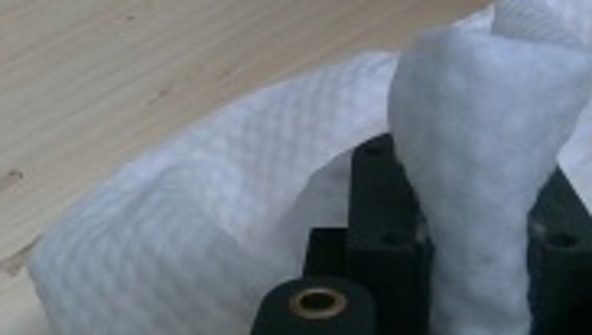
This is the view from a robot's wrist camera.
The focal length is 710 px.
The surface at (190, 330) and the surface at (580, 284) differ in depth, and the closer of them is the surface at (580, 284).
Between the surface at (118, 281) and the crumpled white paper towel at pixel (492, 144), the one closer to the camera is the crumpled white paper towel at pixel (492, 144).
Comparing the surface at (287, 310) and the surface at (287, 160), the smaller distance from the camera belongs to the surface at (287, 310).
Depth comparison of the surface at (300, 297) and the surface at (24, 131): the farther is the surface at (24, 131).
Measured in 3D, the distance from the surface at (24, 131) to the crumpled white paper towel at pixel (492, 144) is 6.9 inches.
